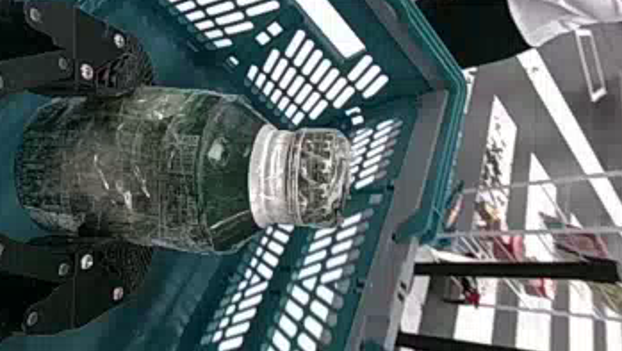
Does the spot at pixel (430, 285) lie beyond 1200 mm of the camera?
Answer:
Yes
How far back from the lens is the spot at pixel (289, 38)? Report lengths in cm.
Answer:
39.8 cm
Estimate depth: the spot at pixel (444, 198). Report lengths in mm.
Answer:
306 mm
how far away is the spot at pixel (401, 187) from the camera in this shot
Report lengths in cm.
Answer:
32.6 cm
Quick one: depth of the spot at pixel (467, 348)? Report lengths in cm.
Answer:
143.9 cm
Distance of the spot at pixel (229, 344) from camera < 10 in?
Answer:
No
